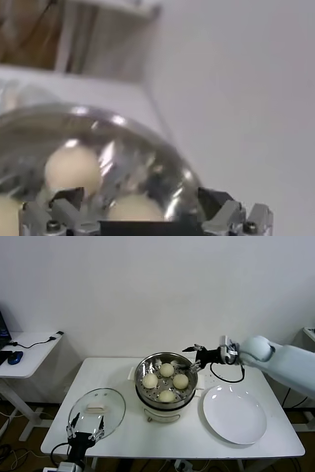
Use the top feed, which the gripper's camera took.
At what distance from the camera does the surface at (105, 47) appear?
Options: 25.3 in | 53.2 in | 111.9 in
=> 53.2 in
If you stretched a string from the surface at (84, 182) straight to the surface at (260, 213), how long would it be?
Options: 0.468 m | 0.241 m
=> 0.241 m
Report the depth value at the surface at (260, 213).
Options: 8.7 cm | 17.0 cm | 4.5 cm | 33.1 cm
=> 17.0 cm
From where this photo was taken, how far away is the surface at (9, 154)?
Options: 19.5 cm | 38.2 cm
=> 38.2 cm
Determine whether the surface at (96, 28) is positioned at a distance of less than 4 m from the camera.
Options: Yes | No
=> Yes
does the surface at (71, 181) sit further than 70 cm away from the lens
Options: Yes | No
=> No
